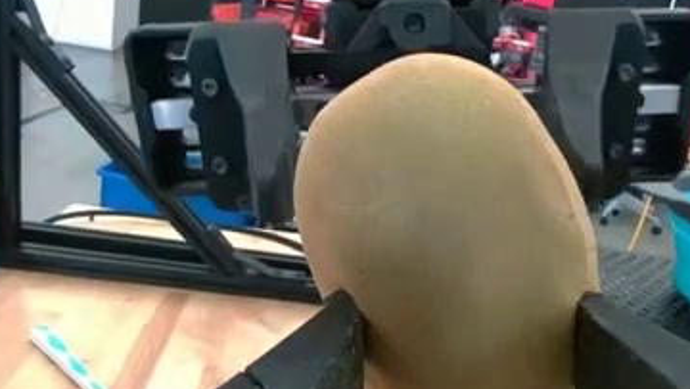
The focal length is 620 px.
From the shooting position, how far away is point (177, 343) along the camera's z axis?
53.5 centimetres

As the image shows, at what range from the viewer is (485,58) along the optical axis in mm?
207

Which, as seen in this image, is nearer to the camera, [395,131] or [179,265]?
[395,131]

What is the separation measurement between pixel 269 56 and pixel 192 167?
61 millimetres

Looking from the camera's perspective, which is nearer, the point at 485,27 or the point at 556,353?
the point at 556,353

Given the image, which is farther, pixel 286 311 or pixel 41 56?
pixel 286 311

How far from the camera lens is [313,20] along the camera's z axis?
225.3cm

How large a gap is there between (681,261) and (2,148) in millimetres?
575

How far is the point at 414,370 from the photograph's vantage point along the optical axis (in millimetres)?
100

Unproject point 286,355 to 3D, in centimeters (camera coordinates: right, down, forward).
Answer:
(-0.7, 2.1, 8.0)

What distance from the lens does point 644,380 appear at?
0.07 metres

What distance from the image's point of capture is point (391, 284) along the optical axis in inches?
3.84

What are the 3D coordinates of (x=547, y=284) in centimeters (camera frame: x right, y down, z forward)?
(3.2, 1.4, 9.5)

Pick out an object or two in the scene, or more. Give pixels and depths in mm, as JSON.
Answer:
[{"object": "olive-brown oval fruit", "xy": [443, 248], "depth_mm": 95}]

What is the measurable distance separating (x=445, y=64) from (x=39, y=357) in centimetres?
48.5

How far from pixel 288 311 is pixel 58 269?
0.731ft

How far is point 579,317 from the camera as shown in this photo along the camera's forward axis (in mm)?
95

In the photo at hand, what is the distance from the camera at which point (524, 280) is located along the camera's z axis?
0.10 m
